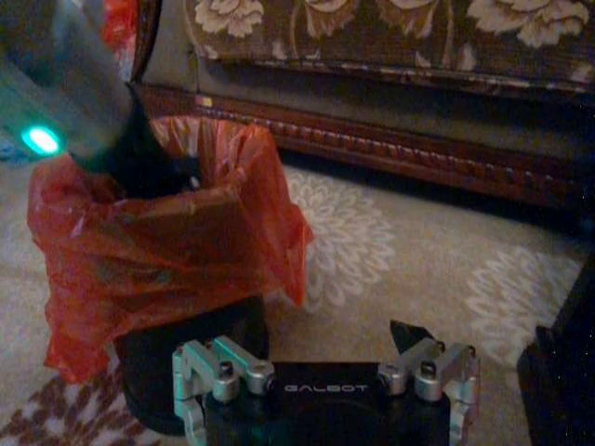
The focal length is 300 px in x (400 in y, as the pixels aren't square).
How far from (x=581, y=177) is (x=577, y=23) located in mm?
270

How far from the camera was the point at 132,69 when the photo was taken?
102.3 cm

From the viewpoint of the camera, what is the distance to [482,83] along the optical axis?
0.577 meters

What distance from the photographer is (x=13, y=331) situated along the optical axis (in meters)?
0.515

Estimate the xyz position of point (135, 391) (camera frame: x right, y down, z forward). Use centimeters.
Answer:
(-22.0, 16.2, 39.7)

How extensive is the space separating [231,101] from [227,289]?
2.111 ft

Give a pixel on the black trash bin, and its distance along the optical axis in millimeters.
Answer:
[153,372], 367 millimeters

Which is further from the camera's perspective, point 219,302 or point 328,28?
point 328,28

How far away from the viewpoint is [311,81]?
78.4 cm

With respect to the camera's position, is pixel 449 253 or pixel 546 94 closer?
pixel 546 94

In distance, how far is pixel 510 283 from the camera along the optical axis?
0.628 m

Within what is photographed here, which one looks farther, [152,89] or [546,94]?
[152,89]

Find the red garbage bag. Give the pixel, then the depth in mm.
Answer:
[186,237], 298 mm

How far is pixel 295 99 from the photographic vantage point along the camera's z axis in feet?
2.704

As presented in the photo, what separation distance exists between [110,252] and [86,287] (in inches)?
2.02

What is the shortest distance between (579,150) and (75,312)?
3.015 ft

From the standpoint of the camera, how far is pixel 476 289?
2.020 ft

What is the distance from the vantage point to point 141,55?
91.8 cm

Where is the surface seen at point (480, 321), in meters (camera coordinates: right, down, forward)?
(0.334, 0.129, 0.560)
